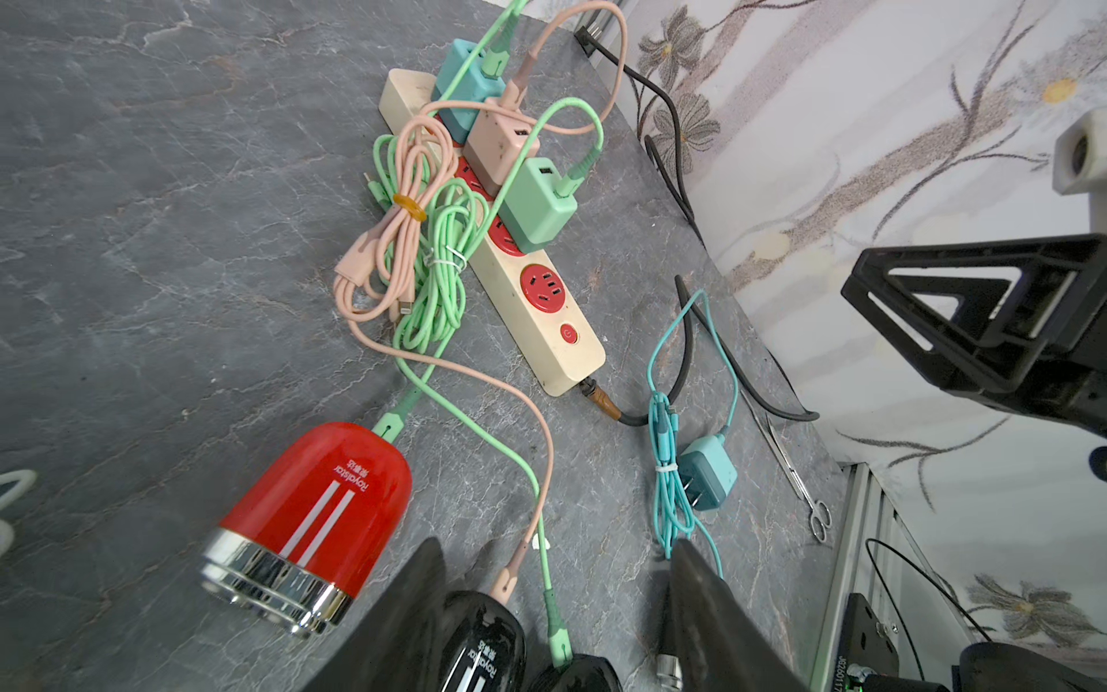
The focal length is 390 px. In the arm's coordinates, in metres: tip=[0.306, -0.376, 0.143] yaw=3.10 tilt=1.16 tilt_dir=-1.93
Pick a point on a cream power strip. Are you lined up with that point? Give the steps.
Cream power strip: pixel (555, 337)
Spot straight below the gripper: (405, 586)
Gap right in the picture ≈ 0.060 m
Gap up in the picture ≈ 0.136 m
Picture right, in the arm's axes = (cos(yaw), sin(yaw)) = (cos(3.10), sin(3.10)) = (-0.999, 0.042)
Picture up, in the arm's axes = (-sin(yaw), cos(yaw)) = (-0.042, -0.999)
Move = gap right × picture right + gap up × picture up = 0.060 × (-0.999, 0.042) + 0.136 × (-0.042, -0.999) = (-0.066, -0.133) m
Target = tip + move = (0.306, -0.376) + (-0.066, -0.133) = (0.240, -0.509) m
Distance to move = √((-0.066)² + (-0.133)²) = 0.148 m
Lined up (within 0.02 m)? 0.148 ≥ 0.02, so no
